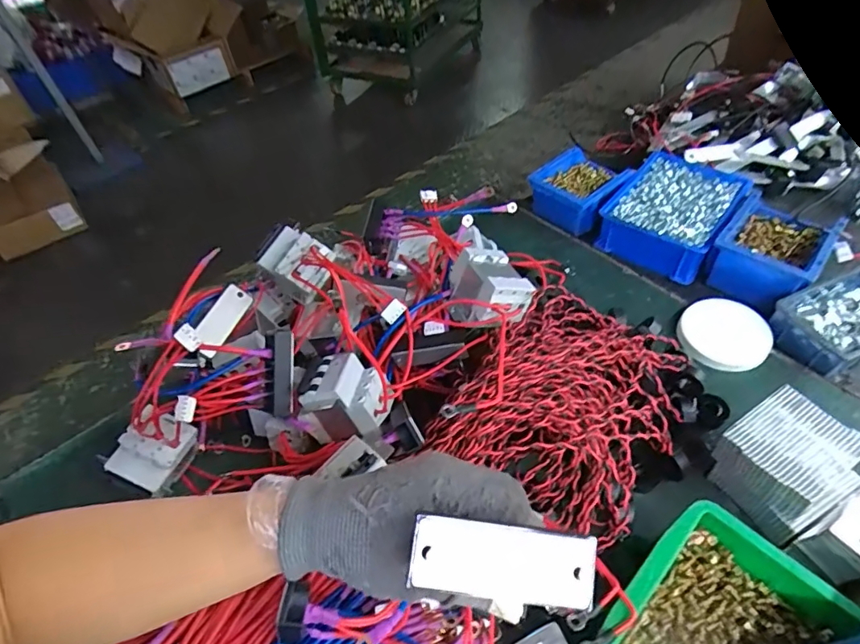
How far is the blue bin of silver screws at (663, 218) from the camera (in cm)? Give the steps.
Endpoints: (697, 164), (634, 265)
Real size ≈ 17.9 cm
Size in pixels = √((697 - 634)² + (265 - 164)²) = 119 px
Focal length ≈ 500 px
Distance = focal length × real size / size in pixels = 500 × 17.9 / 119 = 75.2 cm
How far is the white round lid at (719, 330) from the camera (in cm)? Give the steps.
Endpoints: (676, 334), (773, 335)
Real size ≈ 11.7 cm
Size in pixels = √((773 - 676)² + (335 - 334)²) = 97 px
Distance = focal length × real size / size in pixels = 500 × 11.7 / 97 = 60.3 cm
